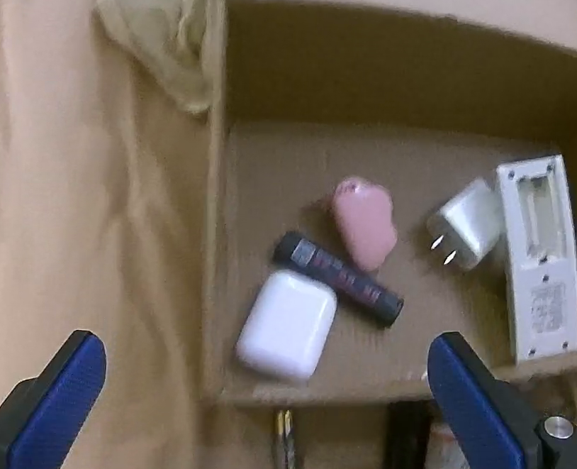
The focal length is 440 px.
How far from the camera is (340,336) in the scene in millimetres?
246

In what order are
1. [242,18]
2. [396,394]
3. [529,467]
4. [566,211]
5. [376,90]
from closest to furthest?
[529,467] < [396,394] < [242,18] < [566,211] < [376,90]

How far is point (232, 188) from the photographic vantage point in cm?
26.9

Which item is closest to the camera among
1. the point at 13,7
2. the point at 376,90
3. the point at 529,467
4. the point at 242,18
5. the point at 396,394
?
the point at 529,467

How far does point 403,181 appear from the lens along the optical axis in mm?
287

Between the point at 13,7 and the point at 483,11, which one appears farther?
the point at 13,7

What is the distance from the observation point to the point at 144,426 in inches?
8.27

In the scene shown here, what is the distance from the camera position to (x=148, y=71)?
293 mm

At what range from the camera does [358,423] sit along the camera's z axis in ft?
0.740

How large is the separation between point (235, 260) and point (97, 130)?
0.430 ft

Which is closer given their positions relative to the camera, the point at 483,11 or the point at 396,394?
the point at 396,394

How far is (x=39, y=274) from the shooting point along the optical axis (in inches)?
9.11

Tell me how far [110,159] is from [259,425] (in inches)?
7.36

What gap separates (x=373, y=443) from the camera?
222 millimetres

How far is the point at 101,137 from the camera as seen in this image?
269 millimetres

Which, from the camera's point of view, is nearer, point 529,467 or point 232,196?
point 529,467

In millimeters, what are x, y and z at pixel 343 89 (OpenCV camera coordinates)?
(35, -90, 262)

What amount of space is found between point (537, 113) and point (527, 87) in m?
0.036

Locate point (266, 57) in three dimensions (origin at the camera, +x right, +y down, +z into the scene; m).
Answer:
(-0.012, -0.099, 0.232)

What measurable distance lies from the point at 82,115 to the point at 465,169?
277mm

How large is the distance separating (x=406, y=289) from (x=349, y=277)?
0.137 ft

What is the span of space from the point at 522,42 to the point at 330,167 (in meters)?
0.149

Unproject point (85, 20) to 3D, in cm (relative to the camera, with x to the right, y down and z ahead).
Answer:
(-17.0, -18.0, 30.8)
